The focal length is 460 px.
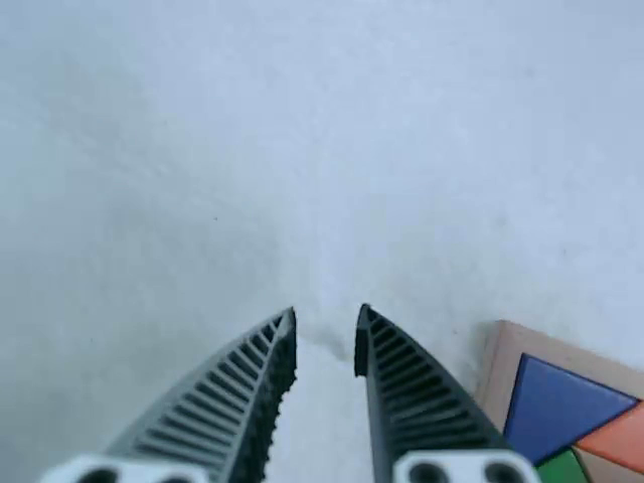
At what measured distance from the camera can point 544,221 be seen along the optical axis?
17.7 centimetres

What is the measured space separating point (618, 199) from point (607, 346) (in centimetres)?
5.8

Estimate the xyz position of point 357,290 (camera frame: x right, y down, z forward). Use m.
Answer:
(0.017, 0.020, 0.165)

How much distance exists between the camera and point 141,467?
0.246ft

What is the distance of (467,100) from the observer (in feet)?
0.602

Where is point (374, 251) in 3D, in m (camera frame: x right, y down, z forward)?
(0.023, 0.006, 0.168)

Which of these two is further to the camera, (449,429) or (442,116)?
(442,116)

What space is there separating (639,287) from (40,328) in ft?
0.713

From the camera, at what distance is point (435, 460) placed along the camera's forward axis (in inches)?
2.99

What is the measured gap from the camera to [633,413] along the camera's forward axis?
15.9 cm

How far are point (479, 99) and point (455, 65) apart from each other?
0.017 m

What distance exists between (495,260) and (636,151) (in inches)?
3.09

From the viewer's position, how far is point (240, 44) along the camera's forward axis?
0.179 m

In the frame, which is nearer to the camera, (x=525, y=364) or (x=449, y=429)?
(x=449, y=429)

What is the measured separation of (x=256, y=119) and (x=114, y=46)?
6.0cm

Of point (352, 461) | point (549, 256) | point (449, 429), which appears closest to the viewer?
point (449, 429)

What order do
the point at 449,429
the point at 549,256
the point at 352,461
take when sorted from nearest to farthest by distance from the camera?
the point at 449,429
the point at 352,461
the point at 549,256

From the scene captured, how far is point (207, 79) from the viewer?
17.4 cm

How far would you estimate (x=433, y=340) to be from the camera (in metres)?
0.164

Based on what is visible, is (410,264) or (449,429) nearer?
(449,429)

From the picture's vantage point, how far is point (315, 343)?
0.160 m

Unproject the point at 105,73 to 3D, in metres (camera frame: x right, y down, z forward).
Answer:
(-0.077, -0.060, 0.171)

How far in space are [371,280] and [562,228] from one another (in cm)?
7.8
